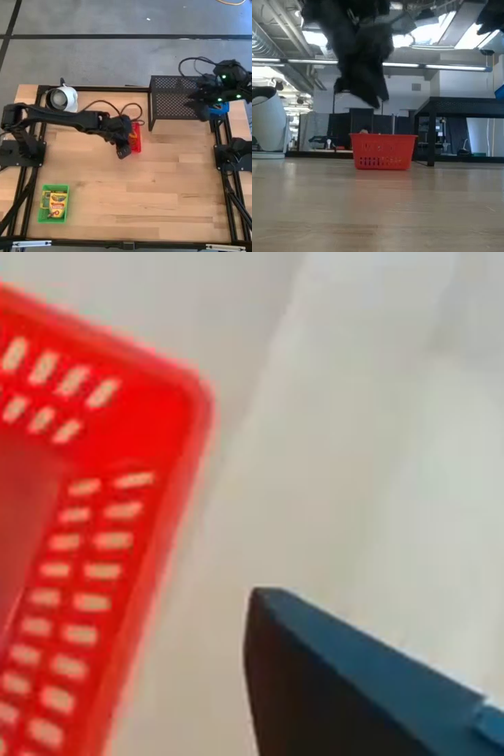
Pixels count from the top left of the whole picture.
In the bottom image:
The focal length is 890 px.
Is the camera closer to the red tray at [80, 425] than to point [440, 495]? yes
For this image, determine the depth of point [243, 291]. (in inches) roughly 10.0 inches
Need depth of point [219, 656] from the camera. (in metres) roughly 0.237 metres
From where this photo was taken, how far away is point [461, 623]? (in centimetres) roughly 27.1 centimetres
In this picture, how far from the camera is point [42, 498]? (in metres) roughly 0.217 metres
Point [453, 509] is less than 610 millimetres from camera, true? yes
